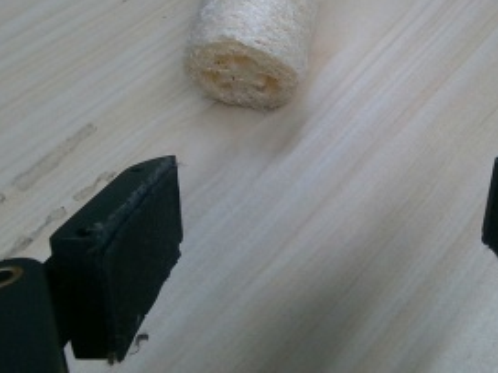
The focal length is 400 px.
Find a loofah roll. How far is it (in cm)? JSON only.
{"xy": [253, 21], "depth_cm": 14.0}
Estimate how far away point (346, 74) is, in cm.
18.6
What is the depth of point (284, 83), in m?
0.155
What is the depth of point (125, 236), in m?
0.070
